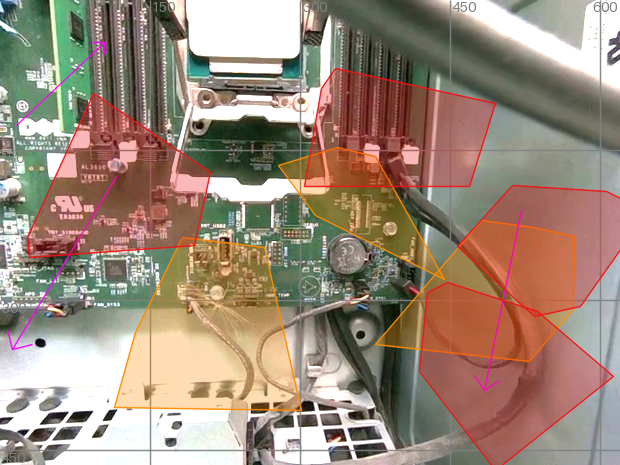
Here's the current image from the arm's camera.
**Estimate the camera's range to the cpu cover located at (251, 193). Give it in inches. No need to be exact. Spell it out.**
six inches

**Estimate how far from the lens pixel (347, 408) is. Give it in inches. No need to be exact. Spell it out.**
eight inches

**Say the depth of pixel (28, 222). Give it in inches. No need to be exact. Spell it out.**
seven inches

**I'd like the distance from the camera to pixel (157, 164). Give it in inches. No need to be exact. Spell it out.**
eight inches

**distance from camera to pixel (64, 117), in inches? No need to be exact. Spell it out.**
six inches

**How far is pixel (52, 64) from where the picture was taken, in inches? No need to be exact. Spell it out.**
seven inches

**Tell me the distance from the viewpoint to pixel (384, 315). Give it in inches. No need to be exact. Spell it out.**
nine inches

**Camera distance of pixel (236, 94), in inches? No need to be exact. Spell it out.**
seven inches

